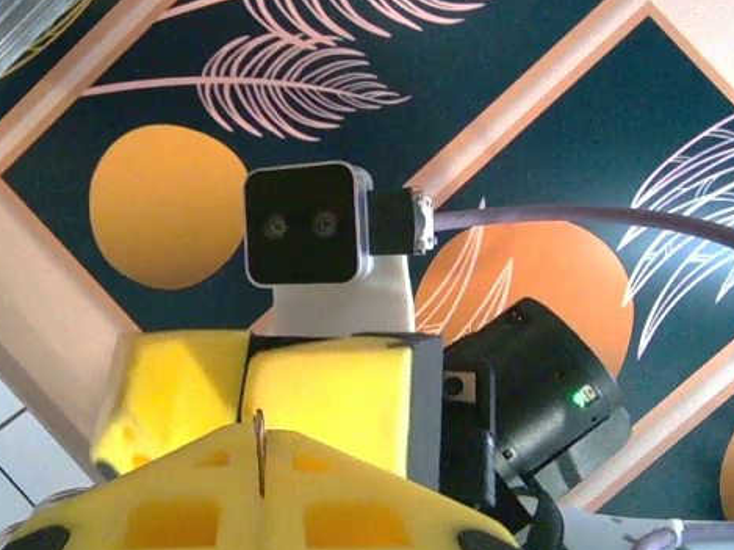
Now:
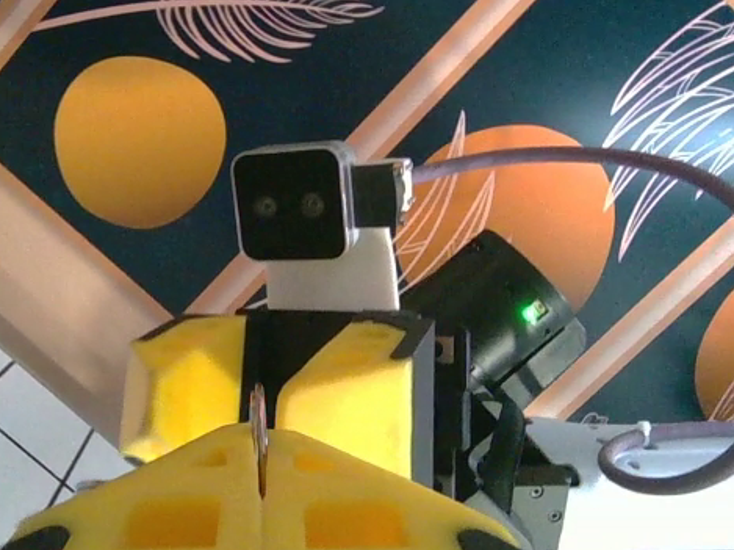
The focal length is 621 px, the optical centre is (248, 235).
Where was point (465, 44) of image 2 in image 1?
[488, 136]
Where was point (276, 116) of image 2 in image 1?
hidden
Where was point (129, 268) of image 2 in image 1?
[147, 327]
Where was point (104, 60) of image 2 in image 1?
[143, 127]
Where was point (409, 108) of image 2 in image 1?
[430, 193]
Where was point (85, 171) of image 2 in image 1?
[115, 229]
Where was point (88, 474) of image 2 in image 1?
hidden
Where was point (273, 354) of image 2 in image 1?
moved
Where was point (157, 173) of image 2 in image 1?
[183, 236]
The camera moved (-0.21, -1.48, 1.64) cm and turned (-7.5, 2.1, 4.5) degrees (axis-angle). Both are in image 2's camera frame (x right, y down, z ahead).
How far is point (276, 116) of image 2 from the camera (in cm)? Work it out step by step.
Match in image 1: hidden, so can't triangulate
Estimated depth: about 63.3 cm
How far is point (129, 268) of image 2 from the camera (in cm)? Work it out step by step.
Match in image 1: (147, 327)
Lens distortion: small
With the camera's turn undone = (147, 327) rotated by (7.5, -2.1, -4.5) degrees = (129, 254)
Parallax in y = 254 - 268 = -14 px
Pixels from centre = 254 - 235 = 19 px
Depth = (focal length * move down - pixels from centre * move ahead) / parallax = (621 * (-1.48) - 19 * 1.64) / (-14) = (-919.08 - 31.16) / (-14) = -950.24 / (-14) = 67.9 cm
